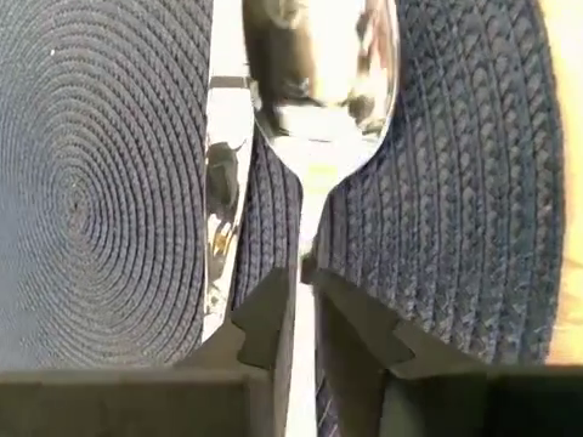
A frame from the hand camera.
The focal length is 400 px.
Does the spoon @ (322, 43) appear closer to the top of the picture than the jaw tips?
yes
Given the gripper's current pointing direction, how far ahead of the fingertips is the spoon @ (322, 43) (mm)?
13mm
